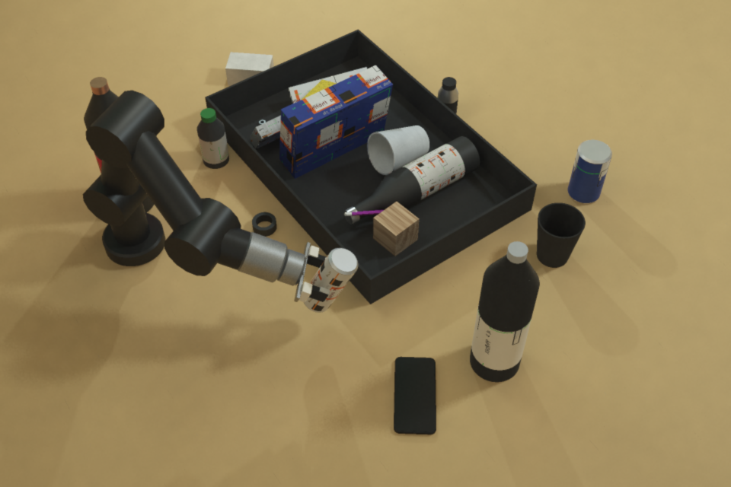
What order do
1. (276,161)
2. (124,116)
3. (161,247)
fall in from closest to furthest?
(124,116) < (161,247) < (276,161)

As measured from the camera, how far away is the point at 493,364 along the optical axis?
1.511m

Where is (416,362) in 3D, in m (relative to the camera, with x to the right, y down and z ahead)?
(0.090, 0.208, 1.568)

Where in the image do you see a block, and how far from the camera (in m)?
(246, 65), 2.012 m

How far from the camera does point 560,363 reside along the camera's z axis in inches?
62.07

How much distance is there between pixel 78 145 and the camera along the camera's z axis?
1921 mm

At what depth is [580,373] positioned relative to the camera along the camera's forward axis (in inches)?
61.57

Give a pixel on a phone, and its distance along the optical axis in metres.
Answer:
(415,396), 1.525 metres

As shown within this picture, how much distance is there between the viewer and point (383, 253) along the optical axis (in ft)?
5.677

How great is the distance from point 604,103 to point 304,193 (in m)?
0.717

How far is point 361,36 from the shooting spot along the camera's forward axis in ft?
6.728

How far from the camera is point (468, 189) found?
1838 millimetres

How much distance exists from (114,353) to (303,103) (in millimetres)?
593

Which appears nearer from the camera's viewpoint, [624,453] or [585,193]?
[624,453]

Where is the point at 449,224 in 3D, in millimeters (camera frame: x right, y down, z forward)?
(167, -38, 1777)

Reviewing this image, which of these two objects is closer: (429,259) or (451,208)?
(429,259)

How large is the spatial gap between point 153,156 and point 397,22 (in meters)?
0.946

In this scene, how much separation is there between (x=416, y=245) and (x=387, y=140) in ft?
0.701

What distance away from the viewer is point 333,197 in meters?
1.822
